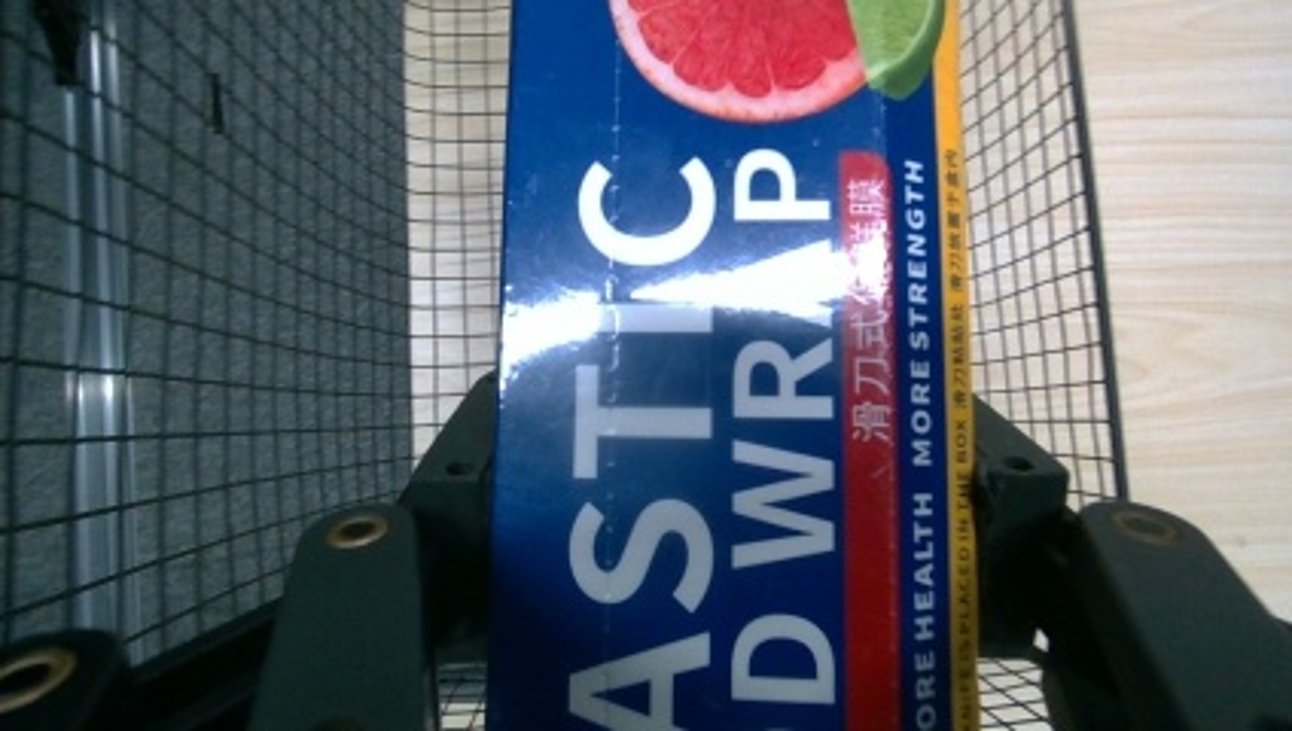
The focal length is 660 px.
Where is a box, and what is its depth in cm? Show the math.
Position in the image: (732, 580)
Opposite edges: (501, 365), (967, 365)
Size in pixels = 967 - 501 = 466 px
Physical size ~ 4.1 cm
Distance from the camera = focal length * physical size / size in pixels = 660 * 4.1 / 466 = 5.8 cm
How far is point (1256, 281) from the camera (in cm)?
33.6
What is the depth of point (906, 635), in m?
0.056
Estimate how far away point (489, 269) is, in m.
0.333
